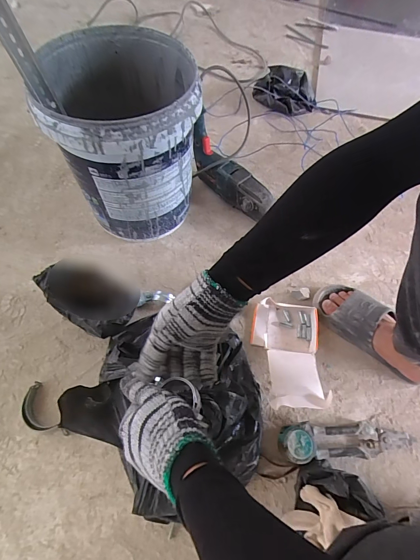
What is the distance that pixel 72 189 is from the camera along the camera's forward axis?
0.885 meters

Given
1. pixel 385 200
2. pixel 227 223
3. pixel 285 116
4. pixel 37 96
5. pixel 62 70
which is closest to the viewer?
pixel 385 200

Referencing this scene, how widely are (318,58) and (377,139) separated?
1.242 m

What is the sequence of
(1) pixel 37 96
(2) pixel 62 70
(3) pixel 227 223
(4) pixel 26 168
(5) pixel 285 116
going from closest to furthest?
(1) pixel 37 96 < (2) pixel 62 70 < (3) pixel 227 223 < (4) pixel 26 168 < (5) pixel 285 116

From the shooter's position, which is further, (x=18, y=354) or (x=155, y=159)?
(x=18, y=354)

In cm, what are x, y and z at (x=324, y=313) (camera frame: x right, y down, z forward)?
(25.6, 7.4, 70.0)

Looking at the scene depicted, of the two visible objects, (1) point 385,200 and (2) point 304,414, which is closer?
(1) point 385,200

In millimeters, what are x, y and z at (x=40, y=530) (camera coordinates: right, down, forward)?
(-288, 425, 530)

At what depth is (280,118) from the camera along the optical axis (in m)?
1.029

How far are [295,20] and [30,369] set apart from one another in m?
1.840

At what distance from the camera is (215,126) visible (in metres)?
1.030

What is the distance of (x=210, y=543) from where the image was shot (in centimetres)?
23.6

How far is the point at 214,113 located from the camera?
3.472 ft

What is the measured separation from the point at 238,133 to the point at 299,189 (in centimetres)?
69.8

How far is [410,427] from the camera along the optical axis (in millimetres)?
616

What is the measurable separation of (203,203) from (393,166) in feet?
1.923

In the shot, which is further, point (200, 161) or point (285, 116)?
point (285, 116)

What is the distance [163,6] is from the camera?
1.567m

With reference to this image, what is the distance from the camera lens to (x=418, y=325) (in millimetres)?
492

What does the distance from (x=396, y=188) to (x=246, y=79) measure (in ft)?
3.586

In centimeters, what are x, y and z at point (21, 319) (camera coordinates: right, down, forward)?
(-42.5, 8.9, 70.5)

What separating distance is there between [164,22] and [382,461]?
188.1cm

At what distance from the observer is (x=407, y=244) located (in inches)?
32.58
